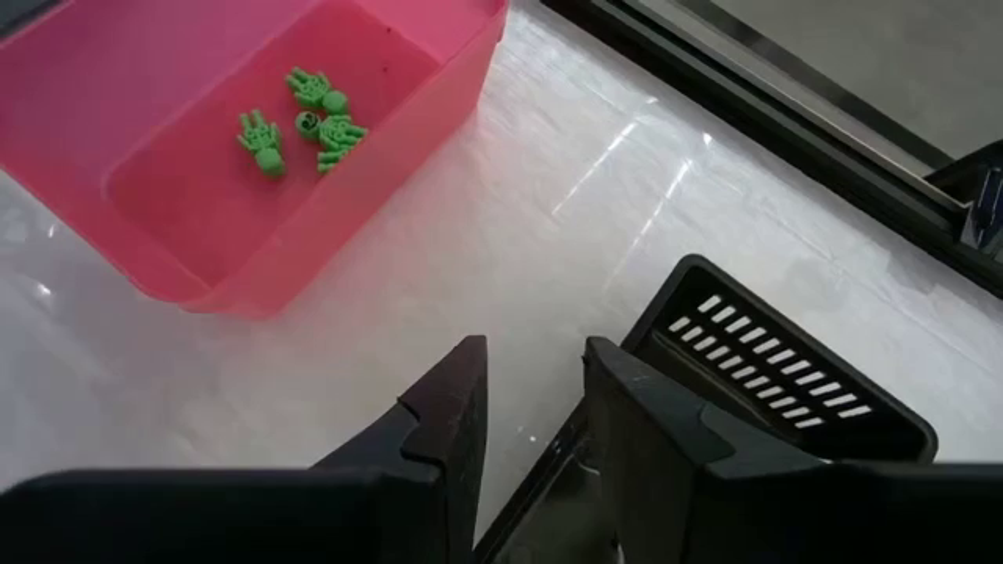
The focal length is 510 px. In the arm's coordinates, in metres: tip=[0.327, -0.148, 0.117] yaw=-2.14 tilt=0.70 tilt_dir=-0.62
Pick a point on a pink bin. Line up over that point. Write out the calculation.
Pink bin: at (133, 75)
Going straight down, the gripper lands at: (511, 412)
Error right in the image ~ -0.169 m
Error up in the image ~ 0.139 m
Image right, in the arm's axes = (cos(yaw), sin(yaw)) = (cos(-2.14), sin(-2.14)) = (-0.539, -0.842)
Image up, in the arm's axes = (-sin(yaw), cos(yaw)) = (0.842, -0.539)
Move = error right * image right + error up * image up = -0.169 * (-0.539, -0.842) + 0.139 * (0.842, -0.539) = (0.208, 0.067) m
Goal = tip + move = (0.327, -0.148) + (0.208, 0.067) = (0.535, -0.081) m
Distance to move = sqrt(0.208**2 + 0.067**2) = 0.219 m
Lined up to begin with (within 0.02 m)? 0.219 >= 0.02, so no
